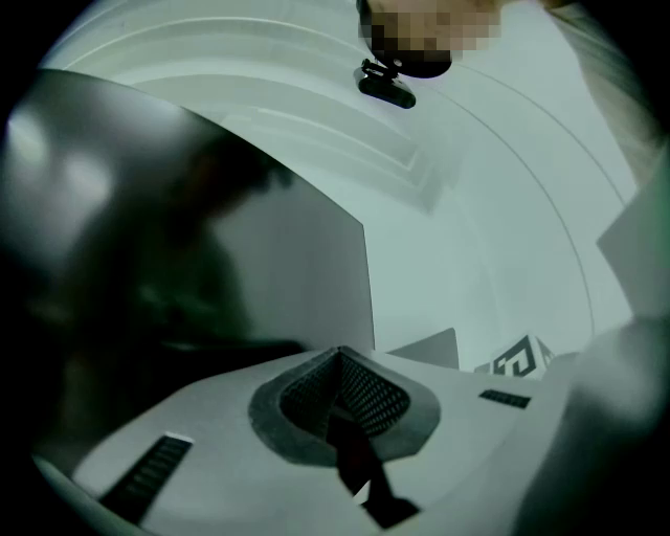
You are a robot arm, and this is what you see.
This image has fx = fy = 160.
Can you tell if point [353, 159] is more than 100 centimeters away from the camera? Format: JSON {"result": false}
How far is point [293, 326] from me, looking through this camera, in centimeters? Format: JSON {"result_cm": 12.3}
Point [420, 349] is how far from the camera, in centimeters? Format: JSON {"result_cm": 34.3}
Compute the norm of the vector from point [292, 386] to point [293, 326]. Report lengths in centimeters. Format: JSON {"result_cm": 6.4}
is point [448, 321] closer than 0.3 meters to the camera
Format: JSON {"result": false}
